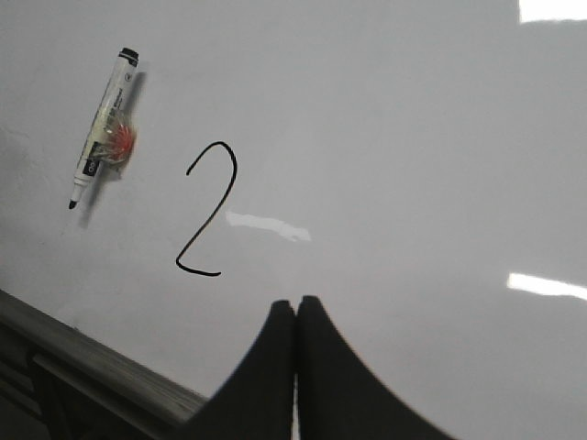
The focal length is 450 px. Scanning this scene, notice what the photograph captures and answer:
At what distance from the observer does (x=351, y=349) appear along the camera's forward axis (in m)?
0.089

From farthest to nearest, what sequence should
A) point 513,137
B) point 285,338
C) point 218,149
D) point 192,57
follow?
1. point 192,57
2. point 218,149
3. point 513,137
4. point 285,338

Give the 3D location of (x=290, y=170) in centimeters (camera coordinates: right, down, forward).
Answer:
(-0.5, -2.7, 29.6)

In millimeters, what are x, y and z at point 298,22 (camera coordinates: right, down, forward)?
(1, -133, 318)

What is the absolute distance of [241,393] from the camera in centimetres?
7.3

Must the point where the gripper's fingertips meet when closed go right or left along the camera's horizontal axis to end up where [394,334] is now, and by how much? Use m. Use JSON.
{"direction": "right", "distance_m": 0.052}

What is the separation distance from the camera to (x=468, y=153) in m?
0.241

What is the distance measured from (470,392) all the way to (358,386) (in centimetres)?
17.4

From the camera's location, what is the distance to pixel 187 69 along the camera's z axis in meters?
0.367

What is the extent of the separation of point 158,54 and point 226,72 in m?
0.086

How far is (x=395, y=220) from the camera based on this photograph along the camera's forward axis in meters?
0.254

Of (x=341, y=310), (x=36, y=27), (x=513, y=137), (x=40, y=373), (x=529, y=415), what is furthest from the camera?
(x=36, y=27)

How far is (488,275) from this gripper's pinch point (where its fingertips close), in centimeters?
14.4

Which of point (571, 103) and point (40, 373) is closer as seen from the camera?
point (571, 103)

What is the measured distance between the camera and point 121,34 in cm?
42.5

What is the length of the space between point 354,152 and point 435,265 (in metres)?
0.083

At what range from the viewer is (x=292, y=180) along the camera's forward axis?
29.3cm

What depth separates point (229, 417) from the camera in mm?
66

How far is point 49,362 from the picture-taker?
39.1 centimetres

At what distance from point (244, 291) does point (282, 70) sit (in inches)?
6.10

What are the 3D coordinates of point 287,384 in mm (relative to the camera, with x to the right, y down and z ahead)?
(-2, 29, 76)

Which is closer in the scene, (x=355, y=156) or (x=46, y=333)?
(x=355, y=156)

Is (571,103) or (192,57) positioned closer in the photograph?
(571,103)

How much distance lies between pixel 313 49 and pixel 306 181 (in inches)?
3.63

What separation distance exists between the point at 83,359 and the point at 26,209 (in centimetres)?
18.4

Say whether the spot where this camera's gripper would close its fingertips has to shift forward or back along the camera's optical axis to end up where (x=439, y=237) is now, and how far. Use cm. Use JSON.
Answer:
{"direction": "forward", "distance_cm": 12.3}

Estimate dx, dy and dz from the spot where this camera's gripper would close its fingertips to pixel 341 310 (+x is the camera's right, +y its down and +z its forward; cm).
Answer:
(2.5, 2.6, 14.3)
